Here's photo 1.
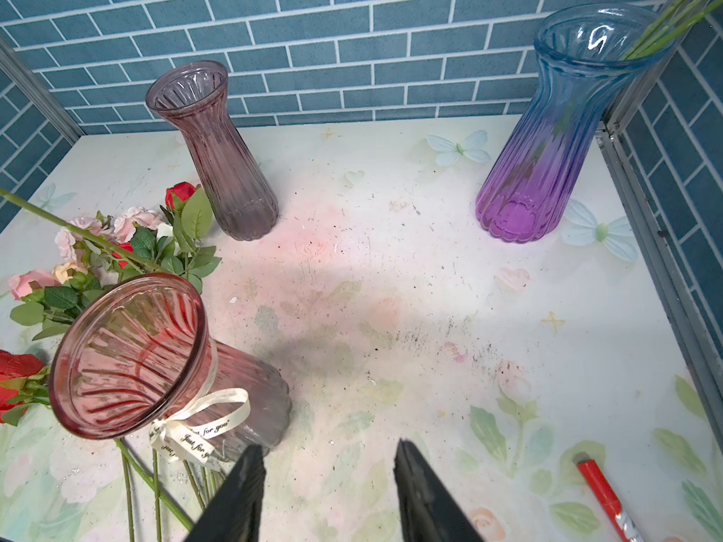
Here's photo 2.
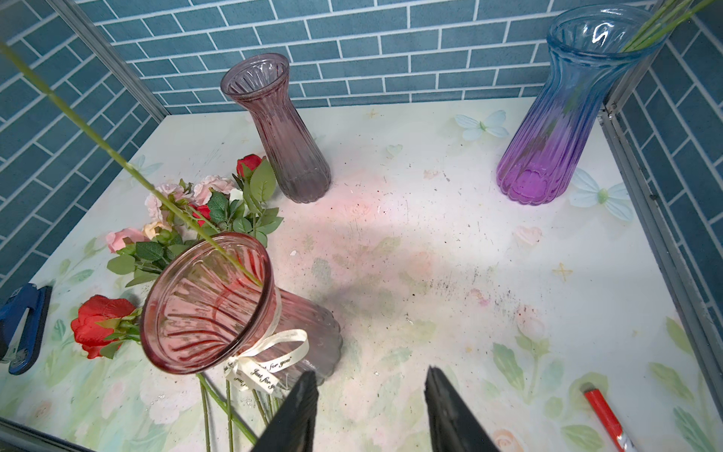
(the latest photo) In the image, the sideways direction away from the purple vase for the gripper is left.
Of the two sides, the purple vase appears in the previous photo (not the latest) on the right.
